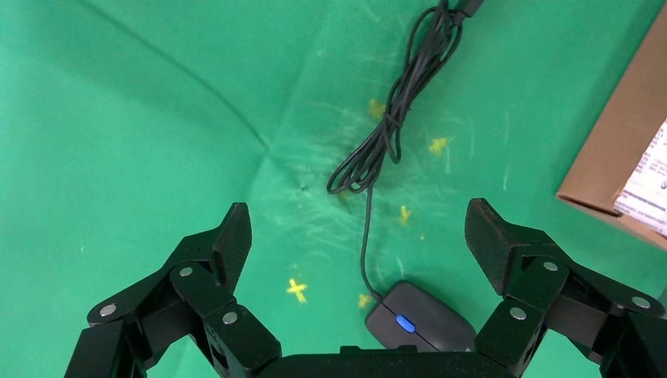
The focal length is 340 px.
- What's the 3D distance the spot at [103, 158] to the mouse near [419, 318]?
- ~0.264 meters.
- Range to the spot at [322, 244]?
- ~0.264 meters.
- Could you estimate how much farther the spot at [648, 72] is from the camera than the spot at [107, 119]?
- ~0.052 meters.
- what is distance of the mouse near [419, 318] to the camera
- ~0.291 meters.
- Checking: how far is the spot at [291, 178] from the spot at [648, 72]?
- ~0.284 meters.
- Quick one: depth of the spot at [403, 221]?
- ~0.275 meters.
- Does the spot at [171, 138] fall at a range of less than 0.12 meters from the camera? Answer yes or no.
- No.
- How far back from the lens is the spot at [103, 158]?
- ~0.214 meters.
